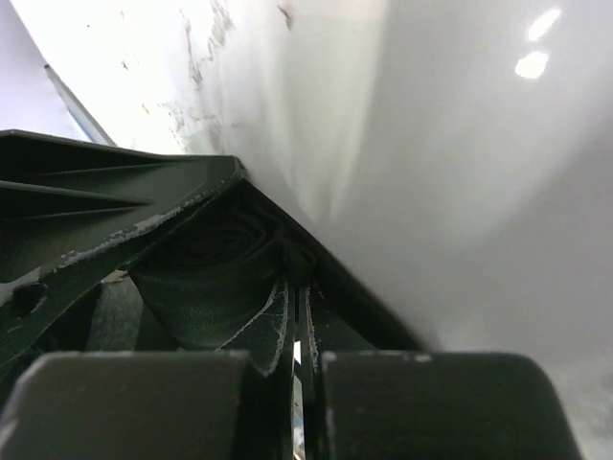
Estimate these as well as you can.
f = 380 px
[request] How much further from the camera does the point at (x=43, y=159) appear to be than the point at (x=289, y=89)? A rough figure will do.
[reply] Approx. 4 cm
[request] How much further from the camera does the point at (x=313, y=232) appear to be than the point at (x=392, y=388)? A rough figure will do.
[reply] Approx. 10 cm
